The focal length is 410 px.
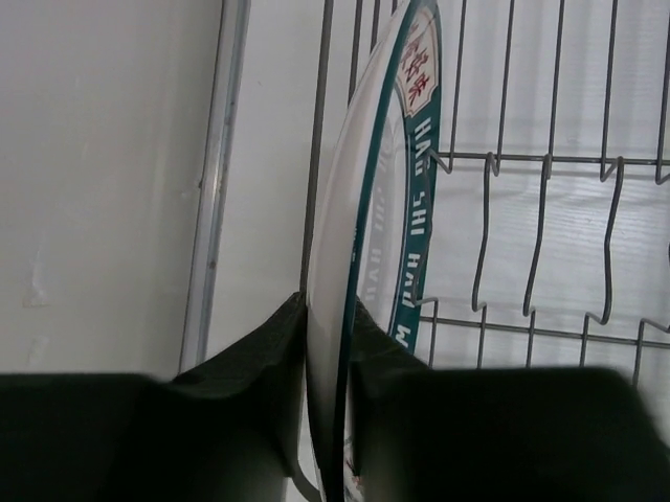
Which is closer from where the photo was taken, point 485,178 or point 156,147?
point 485,178

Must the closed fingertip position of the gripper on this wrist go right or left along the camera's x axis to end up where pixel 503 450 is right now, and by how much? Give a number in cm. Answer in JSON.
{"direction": "right", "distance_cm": 1.8}

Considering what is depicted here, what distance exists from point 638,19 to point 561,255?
16.1cm

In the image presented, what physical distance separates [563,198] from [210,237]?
262mm

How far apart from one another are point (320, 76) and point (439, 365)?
229mm

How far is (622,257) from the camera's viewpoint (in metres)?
0.265

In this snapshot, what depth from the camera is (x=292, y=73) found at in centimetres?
31.4

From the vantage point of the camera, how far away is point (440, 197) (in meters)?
0.288

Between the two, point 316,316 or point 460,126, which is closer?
point 316,316

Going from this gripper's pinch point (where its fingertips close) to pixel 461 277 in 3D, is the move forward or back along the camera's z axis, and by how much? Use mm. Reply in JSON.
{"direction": "forward", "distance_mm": 134}

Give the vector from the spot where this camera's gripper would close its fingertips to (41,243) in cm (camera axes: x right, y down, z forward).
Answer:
(-15.7, -2.4, 7.4)

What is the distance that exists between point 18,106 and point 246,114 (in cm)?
15.2

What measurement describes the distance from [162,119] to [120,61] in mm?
54

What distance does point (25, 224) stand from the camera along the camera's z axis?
21.3 cm

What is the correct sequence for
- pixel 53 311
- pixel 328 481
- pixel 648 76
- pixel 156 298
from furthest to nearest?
pixel 156 298 → pixel 648 76 → pixel 53 311 → pixel 328 481

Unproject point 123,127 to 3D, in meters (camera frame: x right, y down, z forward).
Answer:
(-0.145, -0.088, 0.274)

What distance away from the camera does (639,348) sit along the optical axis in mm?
261

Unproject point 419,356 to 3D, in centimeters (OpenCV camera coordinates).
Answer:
(5.7, 7.0, 28.8)

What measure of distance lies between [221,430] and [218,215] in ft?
0.984

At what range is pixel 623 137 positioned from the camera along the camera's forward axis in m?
0.265

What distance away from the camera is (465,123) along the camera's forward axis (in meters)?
0.285

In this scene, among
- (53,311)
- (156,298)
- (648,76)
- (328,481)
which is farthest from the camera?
(156,298)

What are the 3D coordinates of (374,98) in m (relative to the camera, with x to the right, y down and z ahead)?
(0.010, -0.042, 0.108)

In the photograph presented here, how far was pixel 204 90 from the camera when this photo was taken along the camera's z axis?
343mm

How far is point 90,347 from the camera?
267 millimetres

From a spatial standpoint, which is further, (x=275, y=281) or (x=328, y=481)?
(x=275, y=281)

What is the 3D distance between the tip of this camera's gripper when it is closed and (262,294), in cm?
17.5
